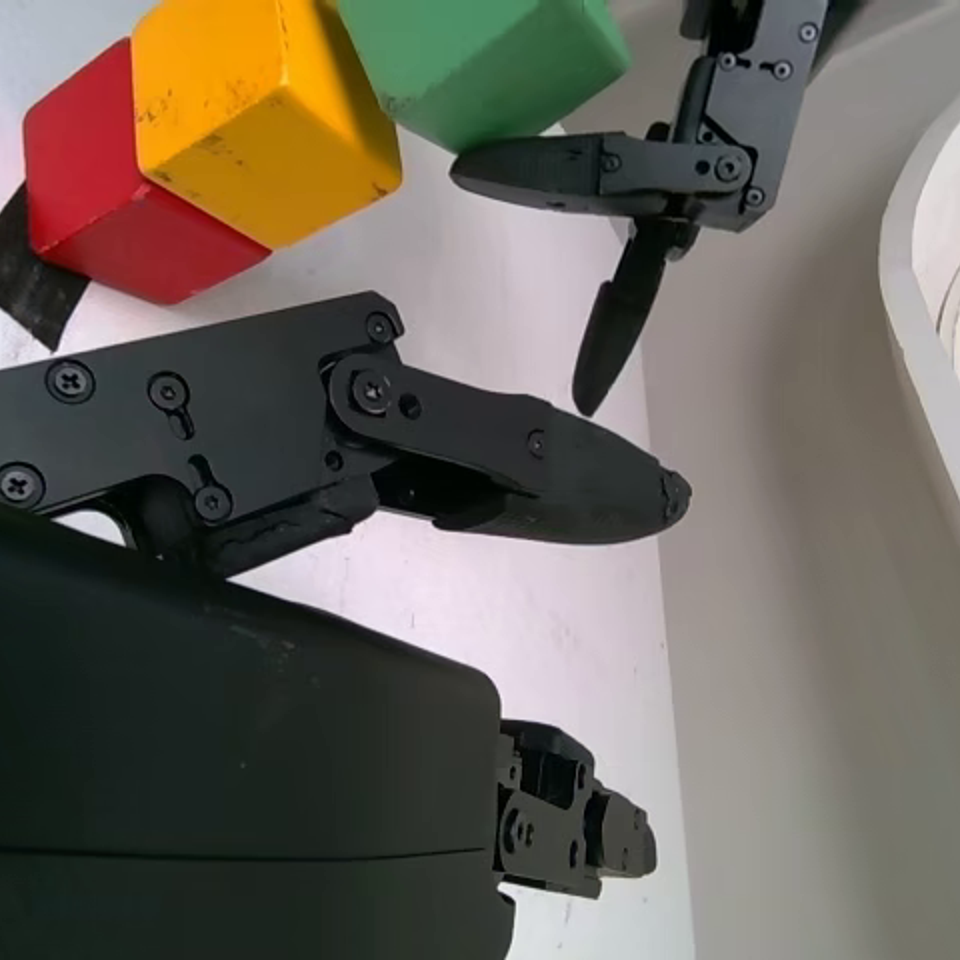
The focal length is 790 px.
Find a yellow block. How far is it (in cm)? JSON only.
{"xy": [263, 125], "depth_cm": 18.2}
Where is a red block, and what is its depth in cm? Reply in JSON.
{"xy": [103, 221], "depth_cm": 20.5}
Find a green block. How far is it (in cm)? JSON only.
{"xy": [467, 71], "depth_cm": 18.9}
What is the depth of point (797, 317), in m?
1.021
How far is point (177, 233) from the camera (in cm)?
21.5
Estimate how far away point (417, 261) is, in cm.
44.6
